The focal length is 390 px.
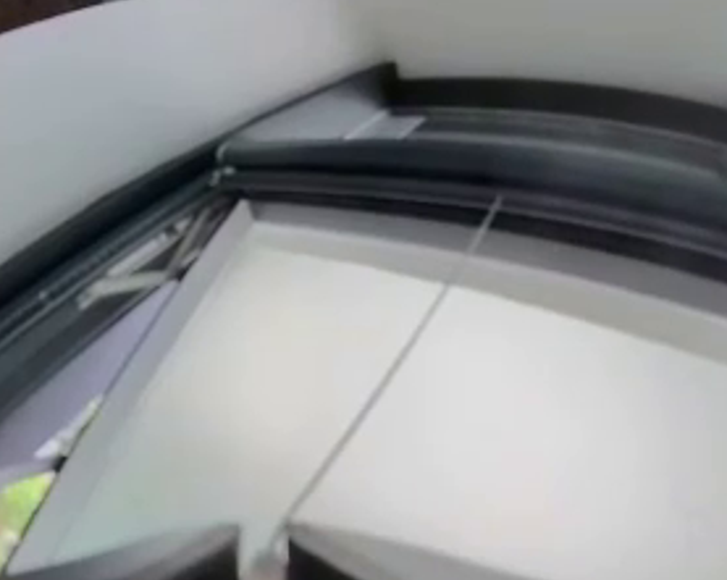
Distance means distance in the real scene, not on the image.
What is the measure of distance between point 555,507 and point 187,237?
54.6cm

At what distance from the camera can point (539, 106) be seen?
3.206ft

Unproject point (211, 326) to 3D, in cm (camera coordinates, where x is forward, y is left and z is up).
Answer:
(52.9, 21.4, -5.0)

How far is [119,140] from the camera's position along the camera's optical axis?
47.4 cm

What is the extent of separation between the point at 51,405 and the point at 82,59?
47.4 cm

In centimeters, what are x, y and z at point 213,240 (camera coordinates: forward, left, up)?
(56.3, 22.0, 7.9)

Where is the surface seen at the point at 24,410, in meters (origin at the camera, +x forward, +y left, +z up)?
(0.373, 0.431, -0.152)

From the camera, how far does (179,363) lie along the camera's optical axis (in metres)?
0.50

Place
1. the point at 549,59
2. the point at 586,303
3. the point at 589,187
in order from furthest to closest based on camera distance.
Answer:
the point at 549,59
the point at 586,303
the point at 589,187

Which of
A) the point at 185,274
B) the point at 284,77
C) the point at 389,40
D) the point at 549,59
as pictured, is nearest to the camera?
the point at 185,274

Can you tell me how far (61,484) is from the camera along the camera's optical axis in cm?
38.0

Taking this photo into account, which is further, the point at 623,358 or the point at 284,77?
the point at 284,77

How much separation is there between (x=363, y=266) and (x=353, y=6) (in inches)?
31.54

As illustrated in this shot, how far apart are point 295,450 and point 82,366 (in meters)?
0.33

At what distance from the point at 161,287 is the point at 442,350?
1.285ft

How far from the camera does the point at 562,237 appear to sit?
405 mm

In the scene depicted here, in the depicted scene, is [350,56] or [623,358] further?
[350,56]

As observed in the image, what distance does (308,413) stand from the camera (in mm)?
424

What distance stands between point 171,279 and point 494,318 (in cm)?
43.2

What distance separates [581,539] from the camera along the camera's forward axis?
30.0 centimetres

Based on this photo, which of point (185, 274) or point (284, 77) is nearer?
point (185, 274)

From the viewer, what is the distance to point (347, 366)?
1.469 feet

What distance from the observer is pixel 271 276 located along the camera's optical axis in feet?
1.83
